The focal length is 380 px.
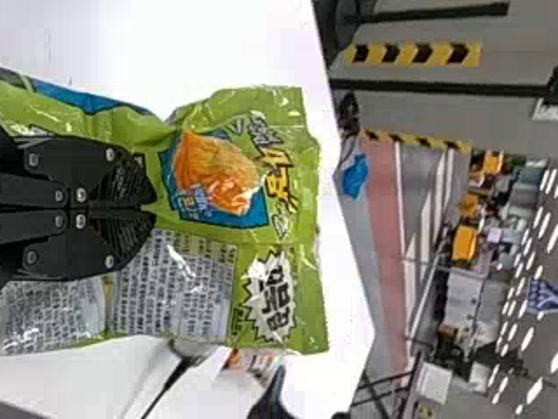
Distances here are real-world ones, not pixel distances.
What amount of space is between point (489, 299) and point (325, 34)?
5630 millimetres

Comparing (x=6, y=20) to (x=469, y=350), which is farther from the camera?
(x=469, y=350)

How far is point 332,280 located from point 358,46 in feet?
6.169

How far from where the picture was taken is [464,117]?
92.39 inches

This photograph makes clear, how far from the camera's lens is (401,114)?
2.542m

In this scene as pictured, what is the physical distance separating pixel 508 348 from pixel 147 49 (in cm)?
696.1

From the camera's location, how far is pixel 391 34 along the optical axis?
241.1cm

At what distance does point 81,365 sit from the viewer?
0.360 m

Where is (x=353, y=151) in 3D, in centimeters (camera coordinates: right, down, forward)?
(54.6, -43.1, 279.2)

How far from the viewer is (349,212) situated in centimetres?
324.8

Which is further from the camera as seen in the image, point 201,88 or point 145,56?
point 201,88

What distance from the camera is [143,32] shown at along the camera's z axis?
335 millimetres

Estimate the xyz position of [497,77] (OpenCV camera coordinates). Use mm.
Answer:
(1209, -729, 2084)

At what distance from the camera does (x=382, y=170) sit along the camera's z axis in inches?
140.77

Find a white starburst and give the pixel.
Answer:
[267,295]

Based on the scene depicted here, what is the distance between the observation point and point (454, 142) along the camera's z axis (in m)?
2.515

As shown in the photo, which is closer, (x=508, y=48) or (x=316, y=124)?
(x=316, y=124)

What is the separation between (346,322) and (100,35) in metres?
1.096
